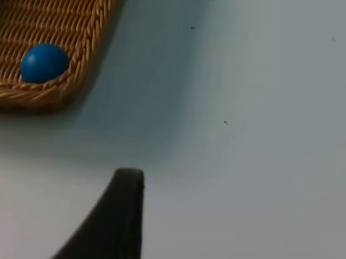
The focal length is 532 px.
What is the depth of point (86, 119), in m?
0.470
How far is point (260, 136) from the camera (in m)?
0.446
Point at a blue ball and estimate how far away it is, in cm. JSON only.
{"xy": [43, 62], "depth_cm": 45.3}
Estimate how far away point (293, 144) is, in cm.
43.8
